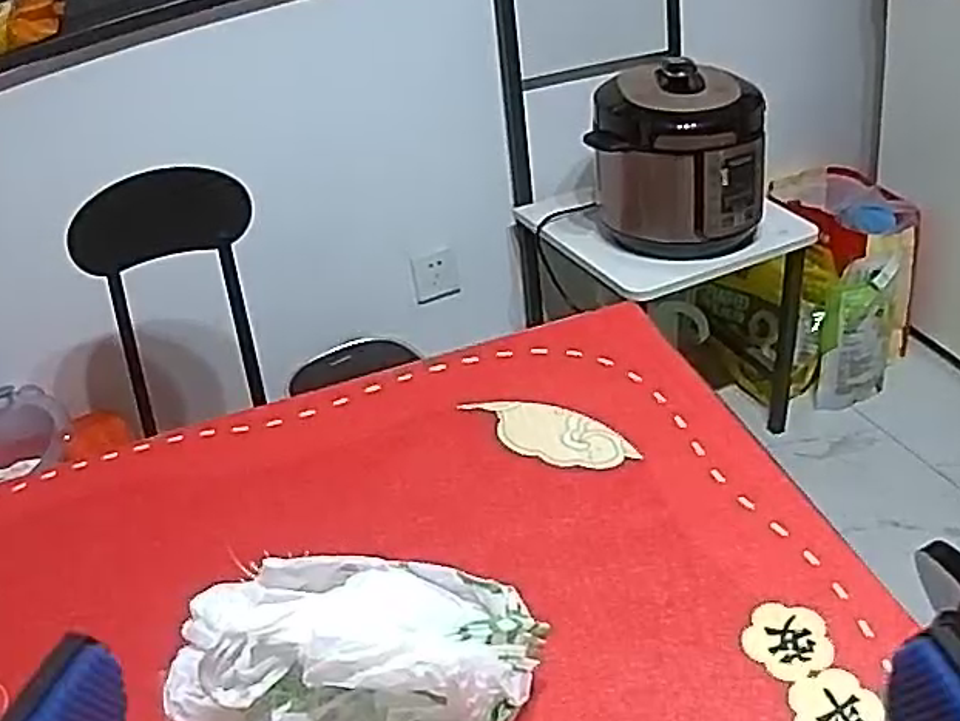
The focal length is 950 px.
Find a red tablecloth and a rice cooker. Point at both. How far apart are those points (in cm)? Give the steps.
Red tablecloth: at (664, 564), depth ≈ 57.6 cm
Rice cooker: at (679, 162), depth ≈ 135.7 cm
Gap across the image ≈ 45.9 cm
Depth gap = 135.7 − 57.6 = 78.1 cm
Total distance = √(gap across the image² + depth gap²) = √(45.9² + 78.1²) = 90.6 cm
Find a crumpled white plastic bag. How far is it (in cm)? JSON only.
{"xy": [355, 680], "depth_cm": 40.6}
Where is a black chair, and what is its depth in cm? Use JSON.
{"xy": [161, 221], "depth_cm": 113.2}
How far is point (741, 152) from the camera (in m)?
1.365
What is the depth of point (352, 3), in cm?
138.6
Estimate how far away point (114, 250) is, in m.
1.134
